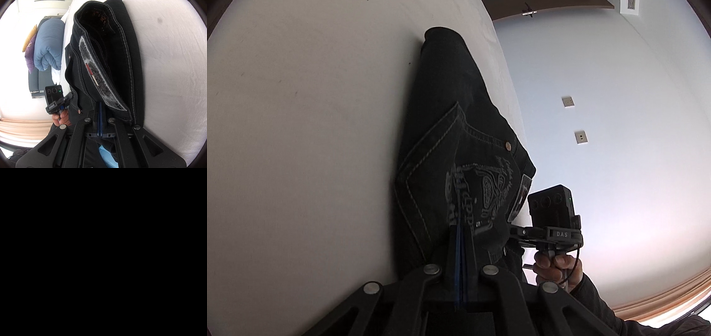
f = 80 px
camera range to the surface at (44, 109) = 149 centimeters
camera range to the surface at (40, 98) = 143 centimeters
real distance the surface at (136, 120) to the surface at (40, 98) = 208 centimeters
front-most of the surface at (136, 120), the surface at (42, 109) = the surface at (136, 120)
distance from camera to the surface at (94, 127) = 7 centimeters
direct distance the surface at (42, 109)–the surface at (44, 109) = 7 centimeters
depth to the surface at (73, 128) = 7 centimeters
